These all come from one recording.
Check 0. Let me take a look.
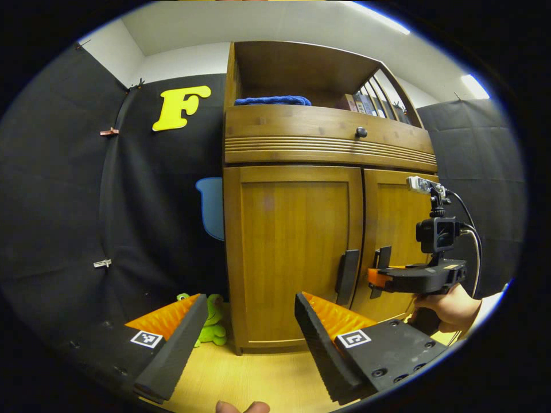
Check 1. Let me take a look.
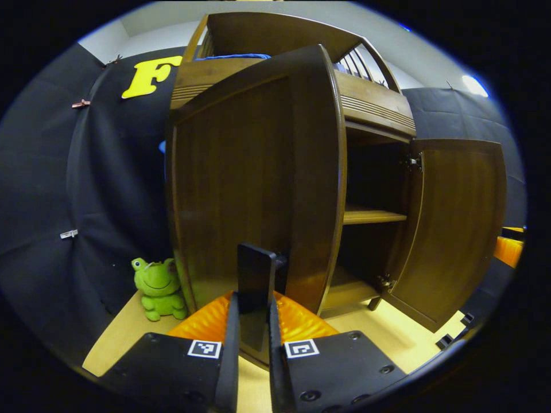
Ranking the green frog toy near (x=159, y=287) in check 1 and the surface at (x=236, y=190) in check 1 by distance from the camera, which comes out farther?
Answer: the green frog toy near (x=159, y=287) in check 1
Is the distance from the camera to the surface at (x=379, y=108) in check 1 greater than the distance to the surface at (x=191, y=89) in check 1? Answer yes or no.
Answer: yes
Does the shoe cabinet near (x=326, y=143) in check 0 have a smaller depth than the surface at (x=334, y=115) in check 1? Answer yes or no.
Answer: no
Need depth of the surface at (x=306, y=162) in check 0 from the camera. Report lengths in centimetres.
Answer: 35.2 cm
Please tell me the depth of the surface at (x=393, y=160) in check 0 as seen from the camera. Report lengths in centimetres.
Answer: 36.0 cm
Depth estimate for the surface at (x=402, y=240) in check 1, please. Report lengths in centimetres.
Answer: 41.4 cm
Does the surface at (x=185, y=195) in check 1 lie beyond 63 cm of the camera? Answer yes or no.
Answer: no
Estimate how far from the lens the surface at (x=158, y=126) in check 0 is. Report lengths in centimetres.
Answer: 67.8 cm
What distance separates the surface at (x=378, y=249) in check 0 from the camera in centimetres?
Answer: 36.5 cm
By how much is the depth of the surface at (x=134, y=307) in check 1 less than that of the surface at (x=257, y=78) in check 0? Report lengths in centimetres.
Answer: 24.7 cm
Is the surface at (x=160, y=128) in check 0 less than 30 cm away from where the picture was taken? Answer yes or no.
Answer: no
